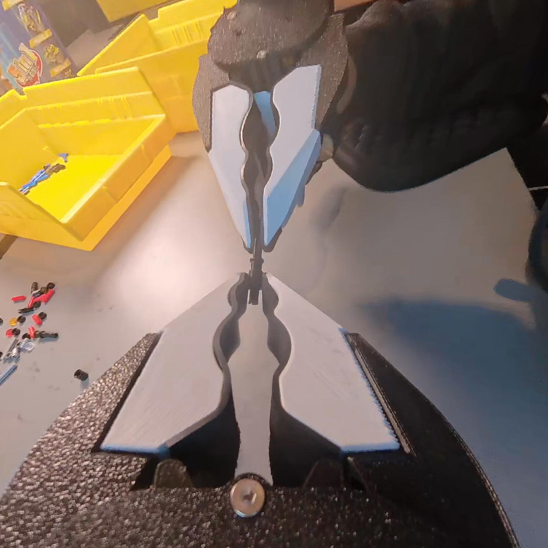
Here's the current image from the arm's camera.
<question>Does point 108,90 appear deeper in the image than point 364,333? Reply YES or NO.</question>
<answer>YES</answer>
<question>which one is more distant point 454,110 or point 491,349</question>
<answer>point 454,110</answer>
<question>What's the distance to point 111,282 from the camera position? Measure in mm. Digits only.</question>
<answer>306</answer>
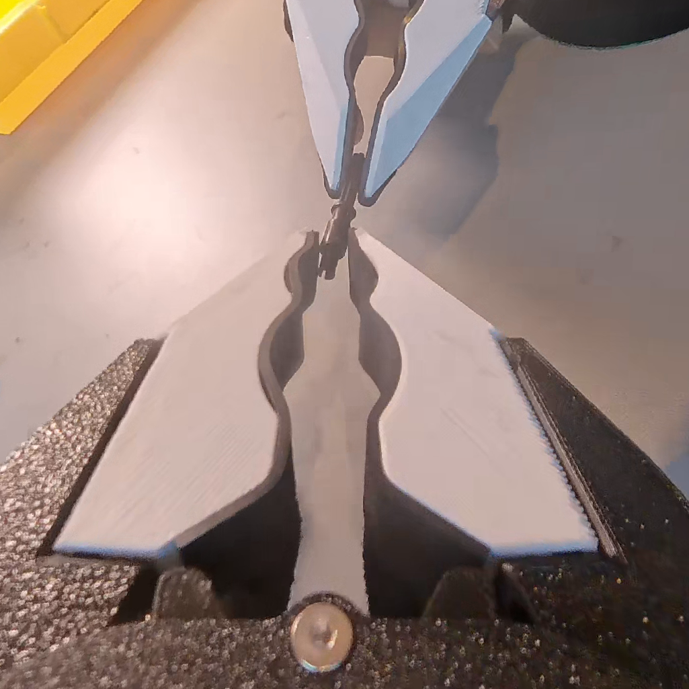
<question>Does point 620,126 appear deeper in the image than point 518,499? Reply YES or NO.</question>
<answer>YES</answer>
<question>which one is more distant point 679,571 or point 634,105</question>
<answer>point 634,105</answer>
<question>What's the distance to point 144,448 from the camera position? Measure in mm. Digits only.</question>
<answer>78</answer>
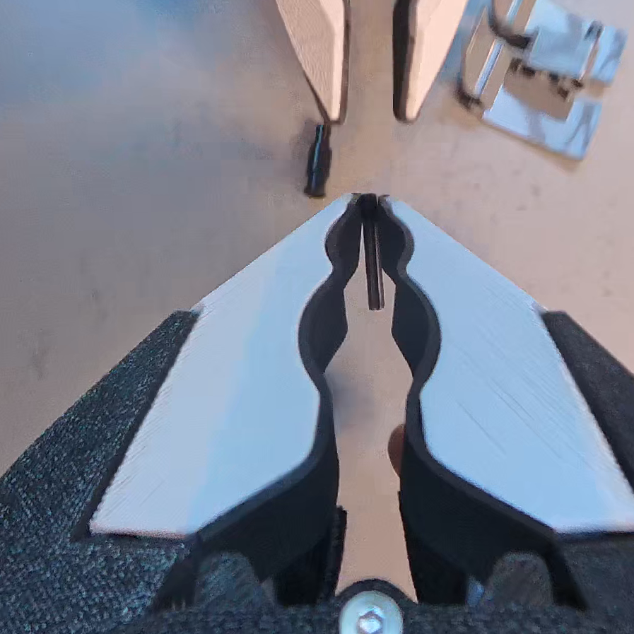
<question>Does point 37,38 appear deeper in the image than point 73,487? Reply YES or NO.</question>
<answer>YES</answer>
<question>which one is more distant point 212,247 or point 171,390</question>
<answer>point 212,247</answer>
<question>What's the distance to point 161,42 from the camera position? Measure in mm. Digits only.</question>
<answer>181</answer>
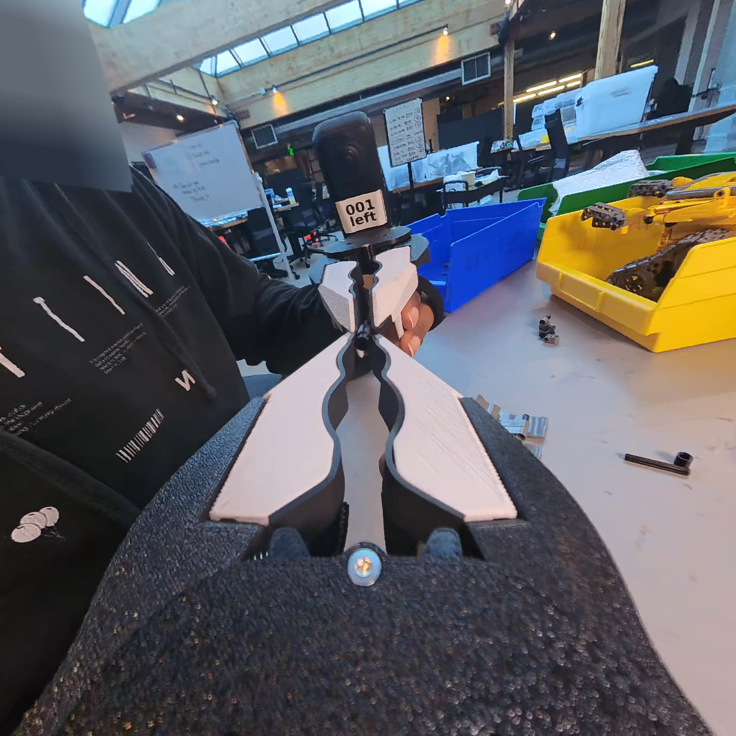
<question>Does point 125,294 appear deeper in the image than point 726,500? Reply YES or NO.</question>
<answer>YES</answer>
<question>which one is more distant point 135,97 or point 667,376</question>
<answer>point 135,97</answer>
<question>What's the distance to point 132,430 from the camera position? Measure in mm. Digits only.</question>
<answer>206</answer>
